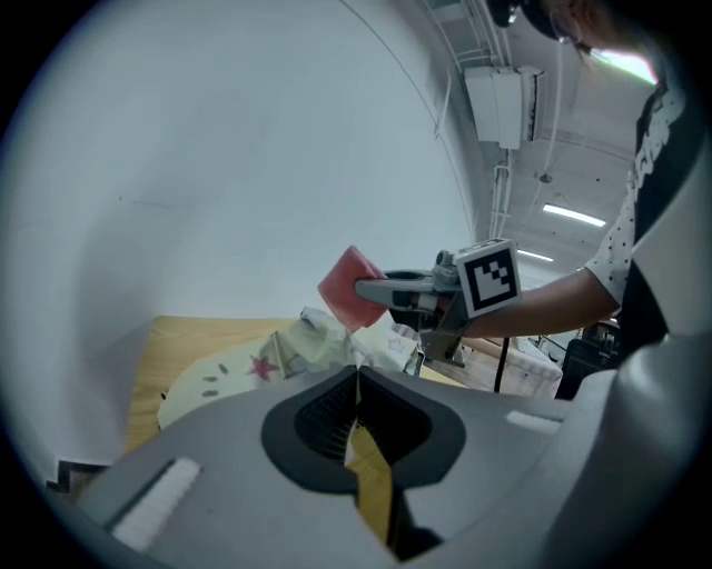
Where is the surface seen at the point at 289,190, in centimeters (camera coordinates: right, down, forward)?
(-18.2, -26.0, 41.5)

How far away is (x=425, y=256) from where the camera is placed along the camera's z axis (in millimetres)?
1228

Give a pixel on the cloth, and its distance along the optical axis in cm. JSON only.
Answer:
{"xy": [347, 288], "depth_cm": 23.7}

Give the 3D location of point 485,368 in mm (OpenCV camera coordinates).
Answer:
(1955, 1278, 1979)

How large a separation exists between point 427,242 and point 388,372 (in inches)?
50.39

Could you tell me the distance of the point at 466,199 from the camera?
1.870 metres

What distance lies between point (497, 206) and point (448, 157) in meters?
1.924

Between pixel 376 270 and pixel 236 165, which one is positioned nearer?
pixel 376 270

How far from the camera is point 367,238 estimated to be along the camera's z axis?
2.291 ft

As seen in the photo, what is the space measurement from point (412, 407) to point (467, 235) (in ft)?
10.102

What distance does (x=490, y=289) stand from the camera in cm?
14.0

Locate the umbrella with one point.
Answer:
(290, 350)

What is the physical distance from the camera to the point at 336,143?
0.459 m

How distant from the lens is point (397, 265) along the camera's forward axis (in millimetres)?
948

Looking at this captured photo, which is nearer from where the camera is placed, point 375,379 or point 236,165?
point 375,379

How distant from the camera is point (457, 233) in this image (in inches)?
72.67

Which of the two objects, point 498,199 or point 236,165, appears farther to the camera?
point 498,199

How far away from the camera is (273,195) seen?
38.7 centimetres

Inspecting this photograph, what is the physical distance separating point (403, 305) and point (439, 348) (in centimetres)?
8.5
